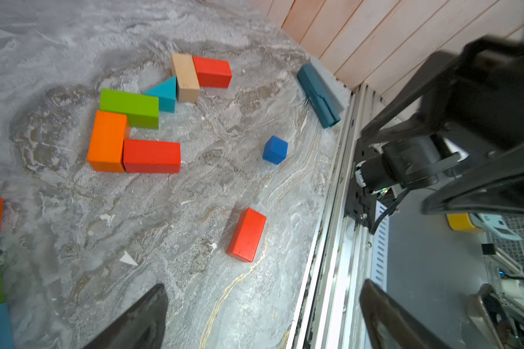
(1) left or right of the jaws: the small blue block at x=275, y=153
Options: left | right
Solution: right
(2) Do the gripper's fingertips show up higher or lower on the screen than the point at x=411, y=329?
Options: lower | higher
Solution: higher
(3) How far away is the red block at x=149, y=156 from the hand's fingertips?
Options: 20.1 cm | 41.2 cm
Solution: 20.1 cm
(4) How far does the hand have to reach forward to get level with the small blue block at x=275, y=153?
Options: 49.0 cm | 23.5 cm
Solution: 23.5 cm
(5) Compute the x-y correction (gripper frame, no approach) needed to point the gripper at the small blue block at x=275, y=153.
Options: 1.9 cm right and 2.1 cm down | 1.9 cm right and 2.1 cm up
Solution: 1.9 cm right and 2.1 cm down
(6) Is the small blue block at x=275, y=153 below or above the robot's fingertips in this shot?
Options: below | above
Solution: above
